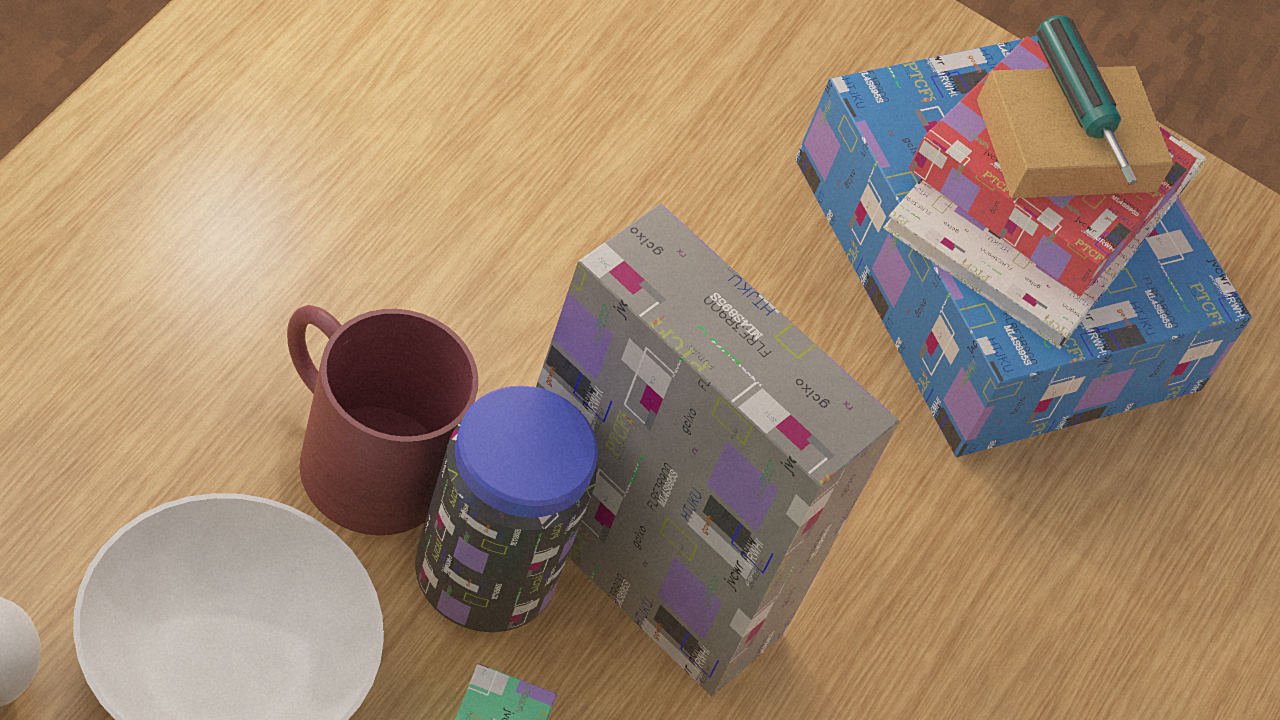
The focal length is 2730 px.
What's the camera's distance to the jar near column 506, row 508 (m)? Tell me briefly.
Around 1.33 meters.
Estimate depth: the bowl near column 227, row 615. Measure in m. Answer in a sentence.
It's 1.40 meters away.
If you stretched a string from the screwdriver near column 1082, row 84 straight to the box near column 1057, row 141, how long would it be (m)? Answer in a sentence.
The distance is about 0.03 meters.
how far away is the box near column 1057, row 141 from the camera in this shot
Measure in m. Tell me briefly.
Estimated at 1.51 meters.
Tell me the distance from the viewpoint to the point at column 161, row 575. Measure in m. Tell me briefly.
Approximately 1.40 meters.
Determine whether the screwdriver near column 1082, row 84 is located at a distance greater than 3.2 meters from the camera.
No
